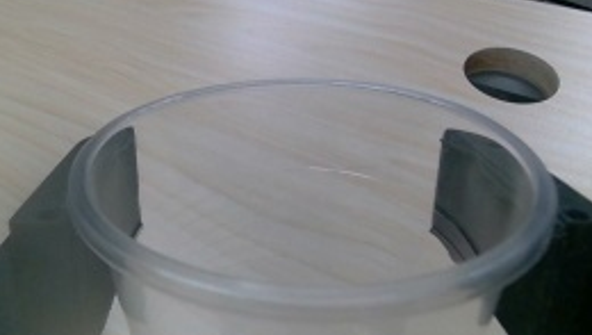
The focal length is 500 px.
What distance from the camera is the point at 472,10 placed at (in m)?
0.327

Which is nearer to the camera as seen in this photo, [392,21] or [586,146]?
[586,146]

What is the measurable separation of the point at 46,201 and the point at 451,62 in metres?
0.261

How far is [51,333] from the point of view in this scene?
0.073m

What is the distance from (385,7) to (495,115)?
111 millimetres

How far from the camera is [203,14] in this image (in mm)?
329

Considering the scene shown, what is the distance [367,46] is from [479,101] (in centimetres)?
7.3

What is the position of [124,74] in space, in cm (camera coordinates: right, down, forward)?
(-10.5, -5.7, 28.9)

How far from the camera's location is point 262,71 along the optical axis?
28.9 centimetres

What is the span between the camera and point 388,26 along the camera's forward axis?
31.6 centimetres

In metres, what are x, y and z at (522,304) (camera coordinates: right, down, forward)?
(0.036, 0.022, 0.085)

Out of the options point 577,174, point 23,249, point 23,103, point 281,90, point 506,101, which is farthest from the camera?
point 506,101

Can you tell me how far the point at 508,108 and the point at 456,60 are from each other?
0.045 m

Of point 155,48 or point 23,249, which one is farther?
point 155,48

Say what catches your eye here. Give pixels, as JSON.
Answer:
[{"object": "single clear cup", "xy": [310, 235]}]

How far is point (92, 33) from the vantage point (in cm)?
31.6

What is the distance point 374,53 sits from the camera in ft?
0.982

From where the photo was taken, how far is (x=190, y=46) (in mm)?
305
